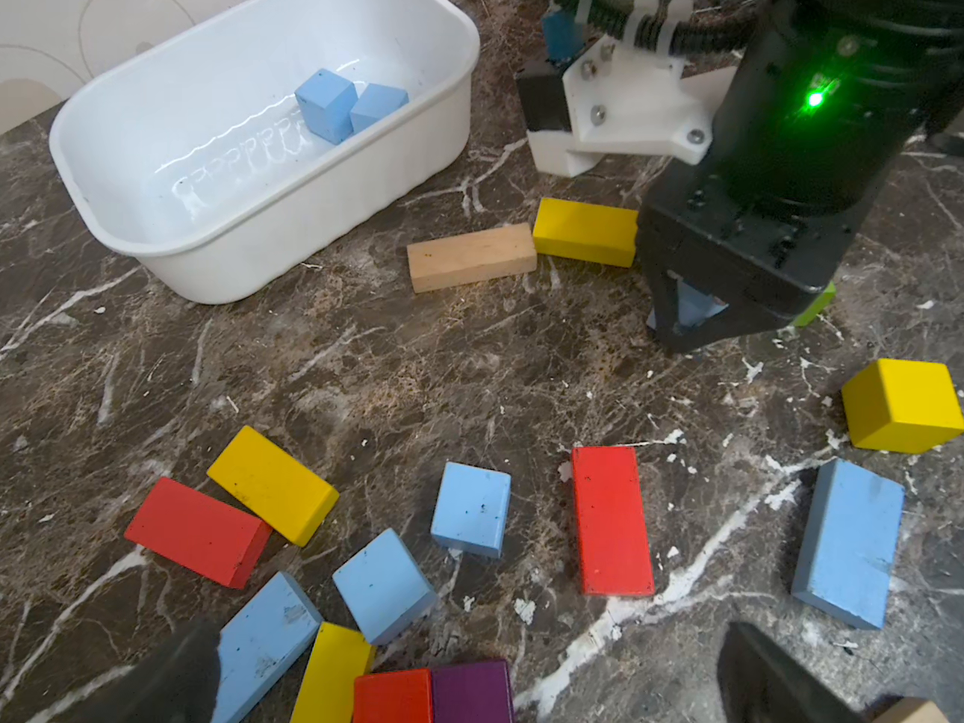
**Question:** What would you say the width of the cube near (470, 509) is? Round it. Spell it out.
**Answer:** Three centimetres

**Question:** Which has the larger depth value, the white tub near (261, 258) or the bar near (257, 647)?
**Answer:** The white tub

